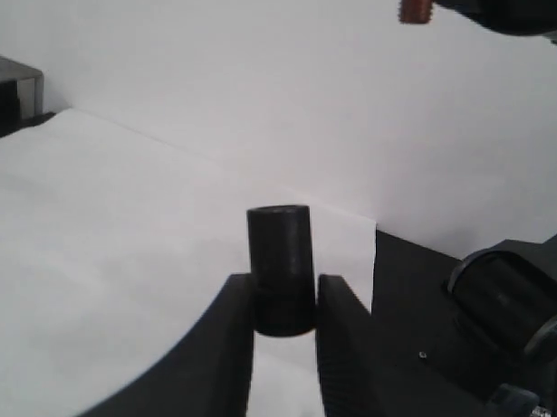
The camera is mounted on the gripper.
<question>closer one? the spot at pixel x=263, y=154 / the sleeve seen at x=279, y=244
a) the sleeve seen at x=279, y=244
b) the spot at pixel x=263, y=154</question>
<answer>a</answer>
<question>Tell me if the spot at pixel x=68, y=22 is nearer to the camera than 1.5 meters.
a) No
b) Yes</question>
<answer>b</answer>
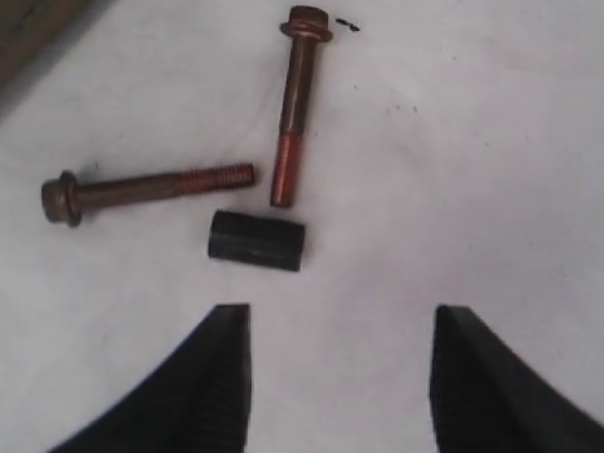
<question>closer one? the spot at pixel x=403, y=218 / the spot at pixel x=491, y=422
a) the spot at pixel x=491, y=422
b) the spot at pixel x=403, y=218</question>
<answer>a</answer>
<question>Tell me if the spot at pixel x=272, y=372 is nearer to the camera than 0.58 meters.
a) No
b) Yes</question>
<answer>b</answer>
